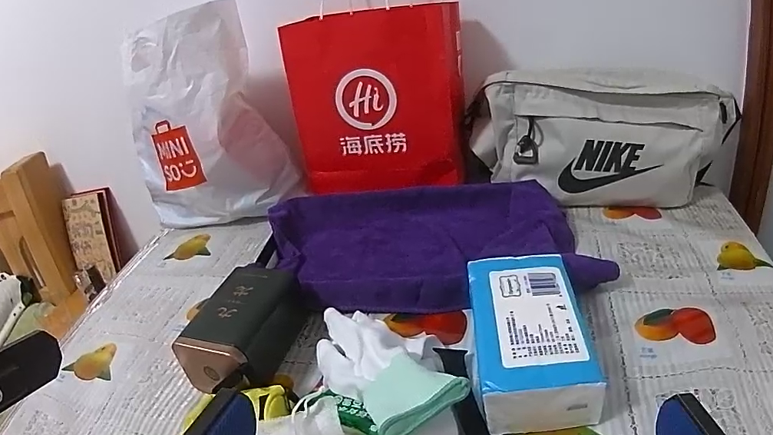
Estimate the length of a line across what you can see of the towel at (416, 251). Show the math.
Real span ≈ 35.8 cm
Edge pixels: (275, 261), (574, 240)
Span in pixels = √((574 - 275)² + (261 - 240)²) = 300 px
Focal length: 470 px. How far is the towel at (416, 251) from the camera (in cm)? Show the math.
Distance = focal length × real span / span in pixels = 470 × 35.8 / 300 = 56.1 cm
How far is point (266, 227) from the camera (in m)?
0.646
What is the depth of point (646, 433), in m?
0.327
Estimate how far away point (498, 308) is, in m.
0.380
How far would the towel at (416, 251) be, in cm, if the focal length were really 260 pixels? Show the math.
Distance = focal length × real span / span in pixels = 260 × 35.8 / 300 = 31.0 cm
